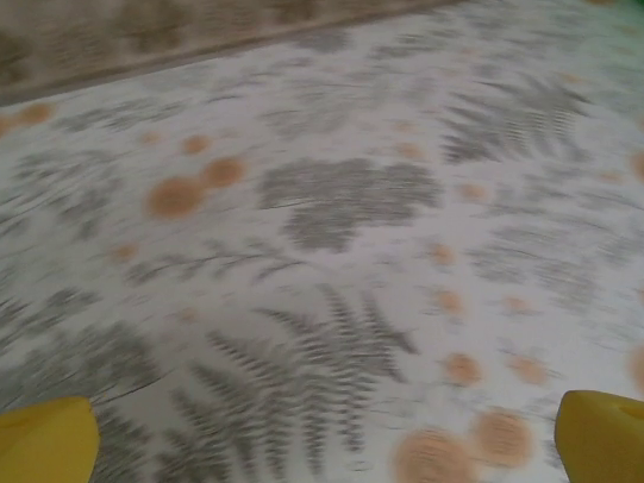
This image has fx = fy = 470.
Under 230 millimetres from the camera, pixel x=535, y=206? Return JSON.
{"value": false}
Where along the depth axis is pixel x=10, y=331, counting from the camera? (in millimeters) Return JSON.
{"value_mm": 267}
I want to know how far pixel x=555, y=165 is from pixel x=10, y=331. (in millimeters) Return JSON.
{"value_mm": 387}
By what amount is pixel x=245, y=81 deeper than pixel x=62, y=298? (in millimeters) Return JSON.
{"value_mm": 127}
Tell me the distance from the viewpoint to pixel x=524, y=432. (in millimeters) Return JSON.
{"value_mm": 240}
